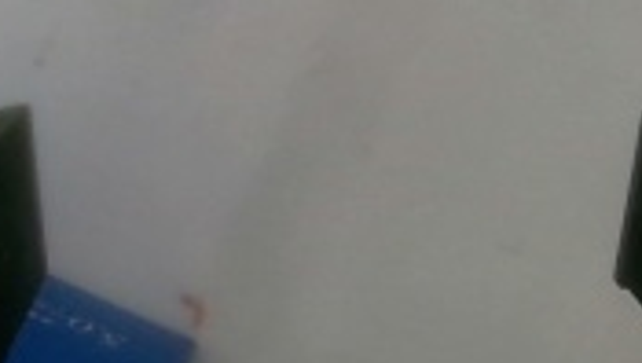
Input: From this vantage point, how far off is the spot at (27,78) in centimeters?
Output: approx. 24.7 cm
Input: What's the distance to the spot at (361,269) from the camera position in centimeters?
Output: approx. 25.6 cm
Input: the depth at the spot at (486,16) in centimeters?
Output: approx. 24.6 cm
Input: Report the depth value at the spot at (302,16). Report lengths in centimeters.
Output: approx. 24.5 cm
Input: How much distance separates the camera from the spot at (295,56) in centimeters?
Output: approx. 24.7 cm
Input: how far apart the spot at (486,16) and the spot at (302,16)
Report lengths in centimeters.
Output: approx. 5.6 cm
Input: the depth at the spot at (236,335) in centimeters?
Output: approx. 25.8 cm
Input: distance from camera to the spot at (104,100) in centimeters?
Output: approx. 24.8 cm
